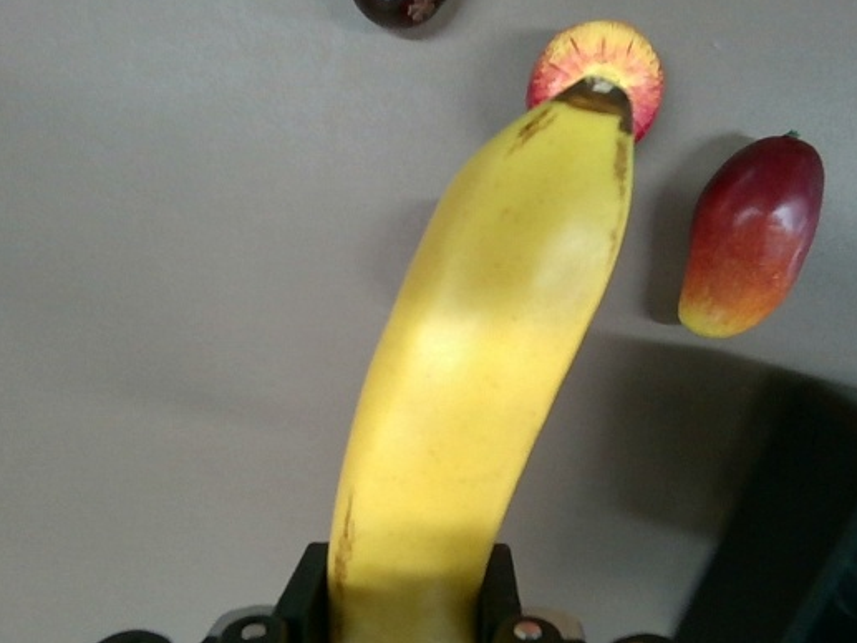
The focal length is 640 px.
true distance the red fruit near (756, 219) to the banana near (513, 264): 294 mm.
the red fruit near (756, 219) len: 112 mm.
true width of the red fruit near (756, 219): 63 mm.
